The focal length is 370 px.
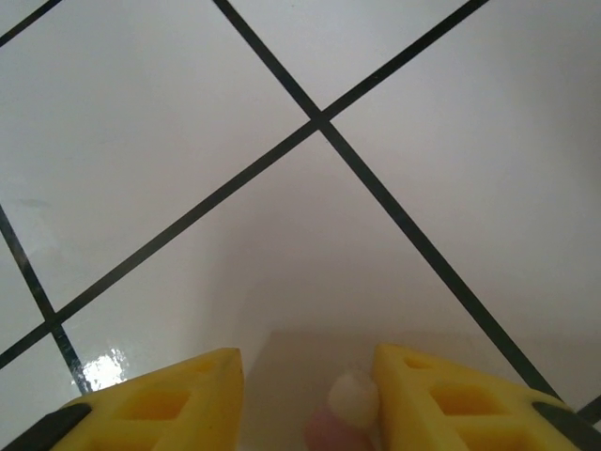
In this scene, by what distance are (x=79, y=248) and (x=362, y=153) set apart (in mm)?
90

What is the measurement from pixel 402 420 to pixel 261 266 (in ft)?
0.17

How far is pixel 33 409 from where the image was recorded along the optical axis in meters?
0.11

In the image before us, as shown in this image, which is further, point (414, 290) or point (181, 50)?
point (181, 50)

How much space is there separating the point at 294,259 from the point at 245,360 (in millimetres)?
30

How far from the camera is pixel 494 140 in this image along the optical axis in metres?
0.10

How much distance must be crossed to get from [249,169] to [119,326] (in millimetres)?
59

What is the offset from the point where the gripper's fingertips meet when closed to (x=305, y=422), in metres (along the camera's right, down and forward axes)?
(-0.001, 0.015, 0.001)

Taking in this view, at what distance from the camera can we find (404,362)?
3.12 inches

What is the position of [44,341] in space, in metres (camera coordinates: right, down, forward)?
(-0.076, 0.033, 0.109)

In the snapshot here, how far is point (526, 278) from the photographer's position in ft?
0.30

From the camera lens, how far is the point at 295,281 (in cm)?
10.1

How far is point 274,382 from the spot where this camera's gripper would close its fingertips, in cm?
1.1

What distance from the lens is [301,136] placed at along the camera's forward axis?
108mm

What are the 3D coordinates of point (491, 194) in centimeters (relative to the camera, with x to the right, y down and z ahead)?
(5.0, -0.9, 9.7)

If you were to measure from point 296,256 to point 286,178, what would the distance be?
2.3cm

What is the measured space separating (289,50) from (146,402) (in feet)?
0.33

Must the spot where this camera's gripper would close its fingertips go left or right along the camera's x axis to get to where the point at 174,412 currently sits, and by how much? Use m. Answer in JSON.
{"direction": "left", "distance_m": 0.027}

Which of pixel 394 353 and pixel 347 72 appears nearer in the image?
pixel 394 353

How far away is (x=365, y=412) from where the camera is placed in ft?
0.30

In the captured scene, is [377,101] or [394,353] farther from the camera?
[377,101]

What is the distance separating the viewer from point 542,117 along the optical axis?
0.322 feet

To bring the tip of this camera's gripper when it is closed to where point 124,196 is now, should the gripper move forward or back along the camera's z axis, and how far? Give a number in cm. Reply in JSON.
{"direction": "forward", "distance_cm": 2.1}

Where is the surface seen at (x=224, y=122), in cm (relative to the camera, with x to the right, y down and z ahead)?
(-2.3, -3.2, 11.3)

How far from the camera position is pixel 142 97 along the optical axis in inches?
4.68
